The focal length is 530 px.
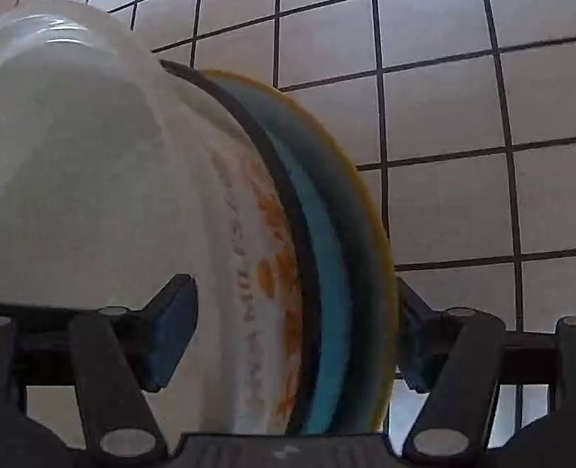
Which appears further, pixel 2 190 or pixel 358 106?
pixel 358 106

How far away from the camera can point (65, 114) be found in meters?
0.147

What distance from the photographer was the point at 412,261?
189 mm

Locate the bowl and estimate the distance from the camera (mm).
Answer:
(50,195), 157 mm

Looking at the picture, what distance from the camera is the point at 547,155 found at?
0.170m

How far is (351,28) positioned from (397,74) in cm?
3.2

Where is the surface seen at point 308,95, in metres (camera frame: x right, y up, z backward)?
(0.009, 0.058, -0.218)

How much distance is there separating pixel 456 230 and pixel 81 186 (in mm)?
128

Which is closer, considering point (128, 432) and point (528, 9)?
point (128, 432)

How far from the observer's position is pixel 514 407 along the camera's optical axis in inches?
6.22

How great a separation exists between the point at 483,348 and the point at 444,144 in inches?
4.82

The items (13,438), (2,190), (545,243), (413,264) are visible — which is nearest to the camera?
(13,438)

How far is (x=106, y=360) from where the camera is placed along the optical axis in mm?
79

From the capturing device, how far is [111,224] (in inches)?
6.37

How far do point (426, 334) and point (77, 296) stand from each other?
11.8 centimetres

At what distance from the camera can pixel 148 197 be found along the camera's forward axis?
156mm

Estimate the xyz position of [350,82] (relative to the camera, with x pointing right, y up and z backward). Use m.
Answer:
(0.026, 0.061, -0.210)

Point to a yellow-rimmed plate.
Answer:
(377, 243)

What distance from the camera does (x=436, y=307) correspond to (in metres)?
0.182
